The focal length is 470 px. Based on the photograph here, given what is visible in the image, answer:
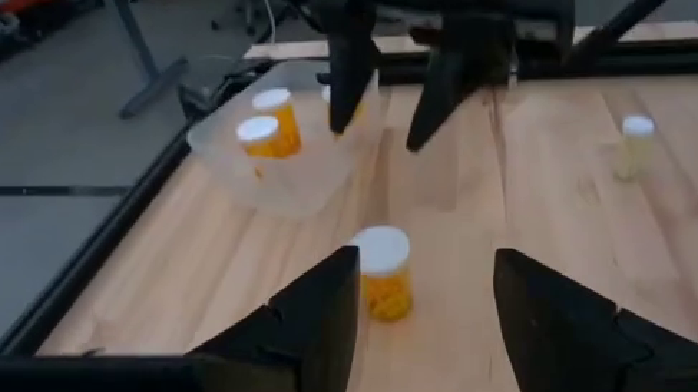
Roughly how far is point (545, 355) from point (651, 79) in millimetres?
648

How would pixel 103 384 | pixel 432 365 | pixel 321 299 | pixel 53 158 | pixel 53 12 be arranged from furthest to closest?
pixel 53 12, pixel 53 158, pixel 432 365, pixel 321 299, pixel 103 384

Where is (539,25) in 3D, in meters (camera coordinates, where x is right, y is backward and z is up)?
(0.102, -0.237, 0.091)

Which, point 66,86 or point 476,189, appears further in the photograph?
point 66,86

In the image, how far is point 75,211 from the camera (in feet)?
7.424

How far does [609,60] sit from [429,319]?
472 millimetres

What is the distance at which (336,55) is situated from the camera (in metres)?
0.288

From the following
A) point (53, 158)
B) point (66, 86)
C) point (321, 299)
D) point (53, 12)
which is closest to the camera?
point (321, 299)

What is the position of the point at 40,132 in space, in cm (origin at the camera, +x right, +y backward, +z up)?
(-185.6, -297.2, 38.7)

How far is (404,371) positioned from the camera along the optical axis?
332 millimetres

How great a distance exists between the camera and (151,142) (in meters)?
2.660

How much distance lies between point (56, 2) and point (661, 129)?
18.149 feet

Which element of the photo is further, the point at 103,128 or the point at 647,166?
the point at 103,128

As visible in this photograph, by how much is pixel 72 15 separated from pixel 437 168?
5.433m

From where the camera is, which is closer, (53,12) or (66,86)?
(66,86)

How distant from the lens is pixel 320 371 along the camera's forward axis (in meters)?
0.071

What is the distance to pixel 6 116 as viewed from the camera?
127.44 inches

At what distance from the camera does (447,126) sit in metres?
0.568

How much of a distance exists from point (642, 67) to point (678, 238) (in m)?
0.315

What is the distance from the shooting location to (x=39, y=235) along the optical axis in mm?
2159

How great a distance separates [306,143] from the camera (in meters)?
0.521

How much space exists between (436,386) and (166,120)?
2810mm

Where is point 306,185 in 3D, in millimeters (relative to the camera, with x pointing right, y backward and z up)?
(-41, -459, 11)
